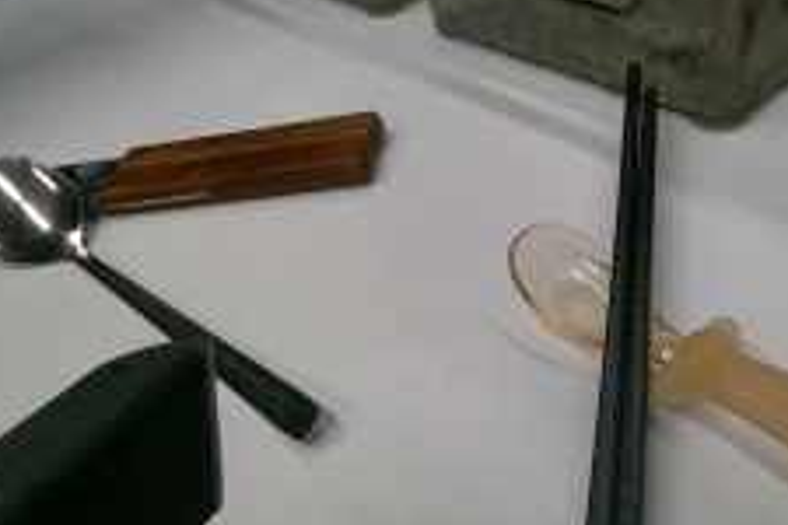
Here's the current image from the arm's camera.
After rotating the image 180 degrees, is the metal spoon at pixel (22, 211) on the left or right of the translucent amber plastic spoon at pixel (733, 376)?
1. left 2. right
2
Suppose a robot drags the wooden-handled knife at pixel (243, 159) a little to the right. Relative to the image, is that away from the centre or toward the centre?
1. away from the centre 2. toward the centre
2
If someone said the translucent amber plastic spoon at pixel (733, 376) is nearer the camera than the metal spoon at pixel (22, 211), would they be wrong or right?
1. wrong 2. right
2
If you scanned the image starting at its left edge, which would you reach last, the wooden-handled knife at pixel (243, 159) or the translucent amber plastic spoon at pixel (733, 376)?
1. the wooden-handled knife 2. the translucent amber plastic spoon
2
Rebuilding this photo as paper cutout layers, should the metal spoon at pixel (22, 211) be placed behind the translucent amber plastic spoon at pixel (733, 376)?
1. no 2. yes
2
Turning the picture 90 degrees anticlockwise into portrait, which half would hold the metal spoon at pixel (22, 211), the bottom or top?
1. top 2. bottom
2
